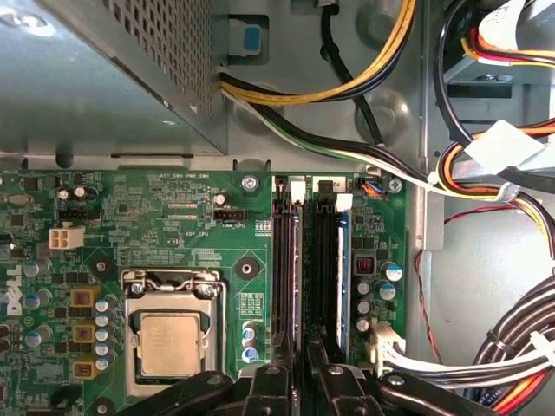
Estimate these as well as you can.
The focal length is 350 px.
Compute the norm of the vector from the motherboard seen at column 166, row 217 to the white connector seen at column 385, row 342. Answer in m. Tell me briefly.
0.122 meters

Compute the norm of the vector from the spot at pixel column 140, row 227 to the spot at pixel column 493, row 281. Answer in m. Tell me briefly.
0.194 meters

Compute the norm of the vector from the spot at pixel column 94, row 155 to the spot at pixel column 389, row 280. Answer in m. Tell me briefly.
0.167 meters

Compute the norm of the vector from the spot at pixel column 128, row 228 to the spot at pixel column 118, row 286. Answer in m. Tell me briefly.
0.031 meters

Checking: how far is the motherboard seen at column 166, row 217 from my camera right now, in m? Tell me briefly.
About 0.177 meters from the camera.

